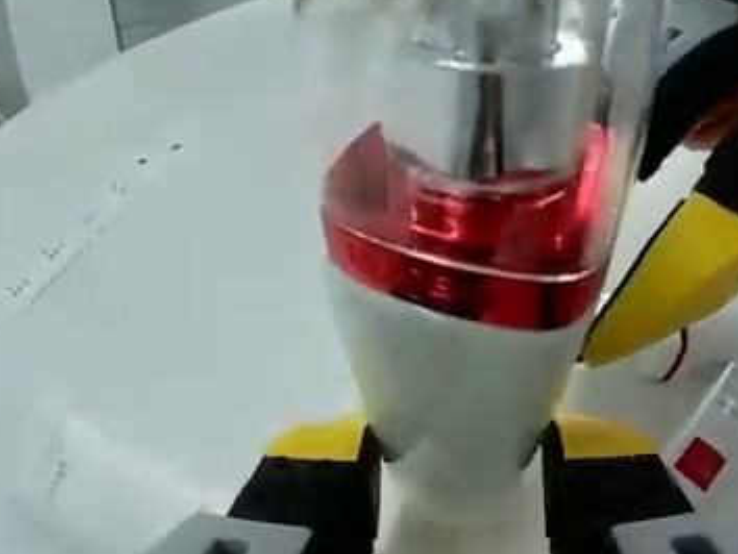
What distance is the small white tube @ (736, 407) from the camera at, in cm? 11.2 cm
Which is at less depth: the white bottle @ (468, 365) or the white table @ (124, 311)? the white bottle
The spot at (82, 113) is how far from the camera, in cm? 49.0 cm
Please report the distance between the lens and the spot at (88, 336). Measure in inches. 8.4 in
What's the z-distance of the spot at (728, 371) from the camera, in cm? 12.5 cm
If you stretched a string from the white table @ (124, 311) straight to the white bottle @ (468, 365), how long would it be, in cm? 22.1 cm
